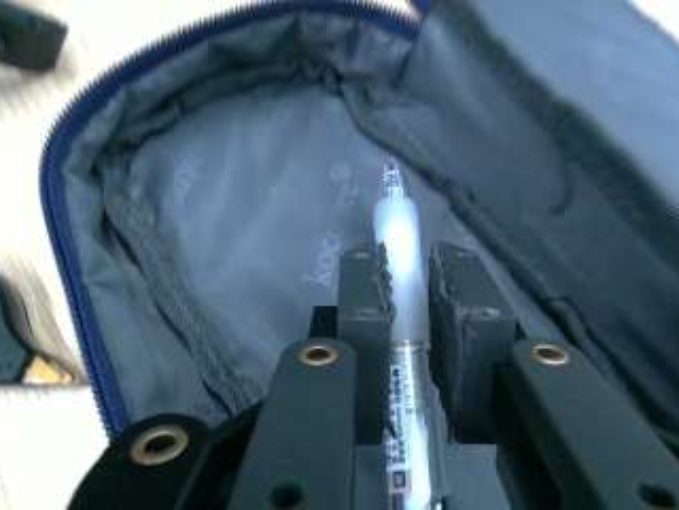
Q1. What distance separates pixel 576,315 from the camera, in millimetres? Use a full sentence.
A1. Measured from the camera, pixel 576,315 is 128 mm away.

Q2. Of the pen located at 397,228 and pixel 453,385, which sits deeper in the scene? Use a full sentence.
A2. Out of the pen located at 397,228 and pixel 453,385, the one further from the camera is the pen located at 397,228.

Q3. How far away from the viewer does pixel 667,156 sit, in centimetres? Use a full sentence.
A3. Seen from the camera, pixel 667,156 lies at a depth of 10.7 cm.

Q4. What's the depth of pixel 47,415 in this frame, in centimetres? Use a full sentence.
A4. Pixel 47,415 is at a depth of 14.0 cm.

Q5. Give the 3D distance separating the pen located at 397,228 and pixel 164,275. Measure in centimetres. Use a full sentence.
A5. Measured point to point, the pen located at 397,228 and pixel 164,275 are 6.8 cm apart.

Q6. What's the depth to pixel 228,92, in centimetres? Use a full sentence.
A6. Pixel 228,92 appears at a camera distance of 15.7 cm.

